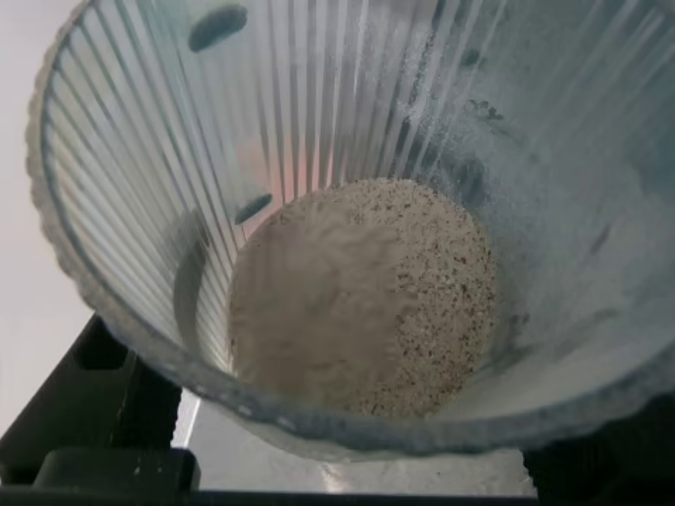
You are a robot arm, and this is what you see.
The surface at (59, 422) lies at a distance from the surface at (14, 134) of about 0.29 m.
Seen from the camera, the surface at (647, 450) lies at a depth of 0.07 m.
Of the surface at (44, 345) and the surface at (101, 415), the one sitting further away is the surface at (44, 345).
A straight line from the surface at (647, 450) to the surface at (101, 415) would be 0.09 m long.
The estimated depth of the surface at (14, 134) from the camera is 0.28 m.
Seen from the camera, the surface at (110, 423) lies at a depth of 0.07 m.
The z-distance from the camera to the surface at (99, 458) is 0.06 m.
